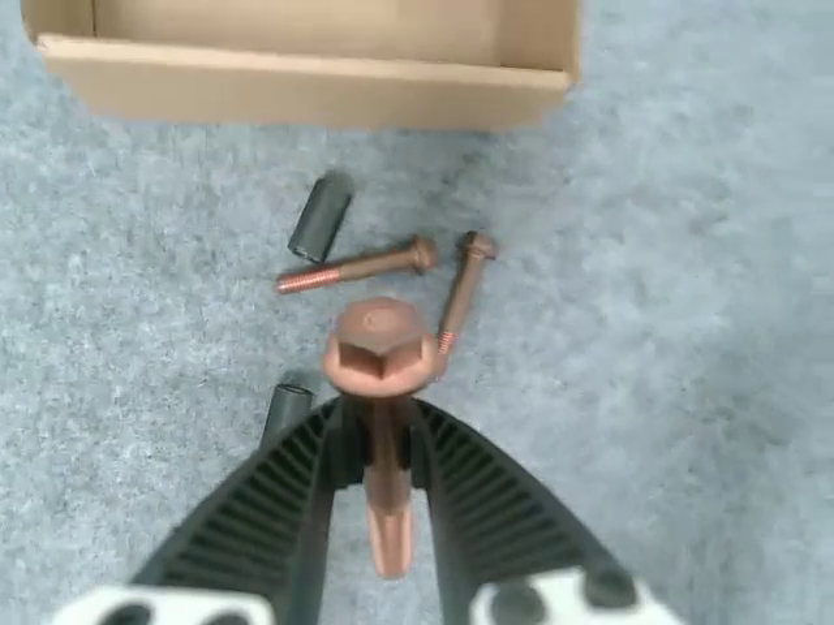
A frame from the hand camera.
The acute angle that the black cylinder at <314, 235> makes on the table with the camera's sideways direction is 66 deg.
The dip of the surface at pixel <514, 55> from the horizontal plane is 86 deg.
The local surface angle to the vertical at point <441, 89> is 1 deg.
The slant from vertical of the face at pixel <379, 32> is 89 deg.
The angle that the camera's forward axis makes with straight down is 15 deg.
